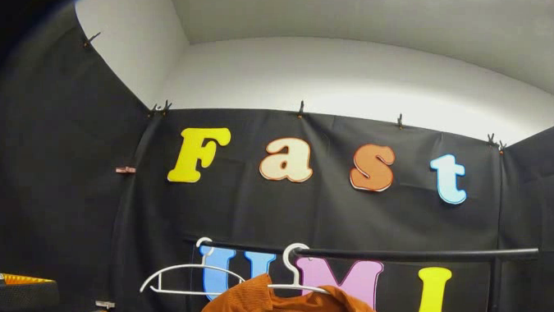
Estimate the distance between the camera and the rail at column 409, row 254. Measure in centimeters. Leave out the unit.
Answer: 30.6
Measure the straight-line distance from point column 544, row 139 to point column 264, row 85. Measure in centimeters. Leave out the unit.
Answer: 185.4
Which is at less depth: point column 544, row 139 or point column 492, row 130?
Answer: point column 544, row 139
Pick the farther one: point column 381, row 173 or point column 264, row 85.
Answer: point column 264, row 85
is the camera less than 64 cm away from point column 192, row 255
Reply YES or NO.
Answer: NO.
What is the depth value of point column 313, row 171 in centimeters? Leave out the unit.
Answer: 112.0
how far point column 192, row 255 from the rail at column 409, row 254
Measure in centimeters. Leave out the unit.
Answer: 92.0
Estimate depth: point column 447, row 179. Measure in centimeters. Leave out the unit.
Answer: 105.2
